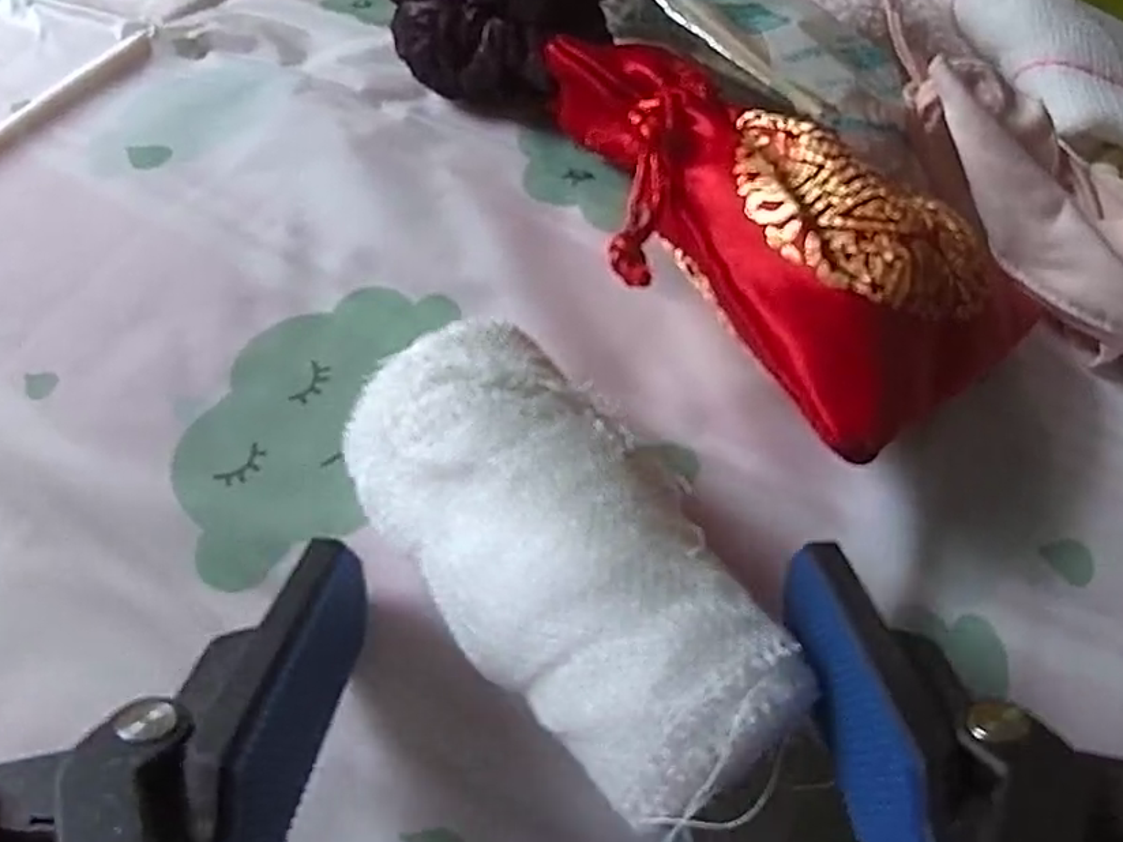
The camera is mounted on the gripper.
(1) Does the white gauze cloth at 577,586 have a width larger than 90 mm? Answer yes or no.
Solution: No.
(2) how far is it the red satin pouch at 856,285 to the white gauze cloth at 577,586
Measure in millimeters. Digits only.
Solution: 72
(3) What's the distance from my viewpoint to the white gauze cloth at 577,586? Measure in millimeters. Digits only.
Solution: 102
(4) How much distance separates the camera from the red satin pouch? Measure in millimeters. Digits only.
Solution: 137
